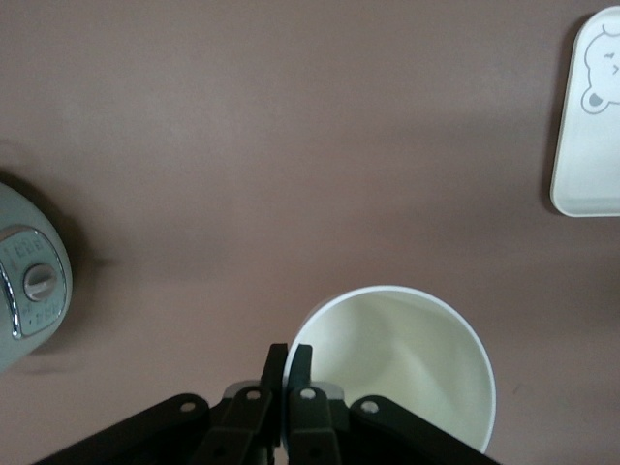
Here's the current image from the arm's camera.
Query: Point to the cup, then give the depth in centimetres. It may not be in the frame, in which case answer "null".
Result: (397, 367), 19.4 cm
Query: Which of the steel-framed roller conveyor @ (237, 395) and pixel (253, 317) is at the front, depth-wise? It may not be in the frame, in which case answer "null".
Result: null
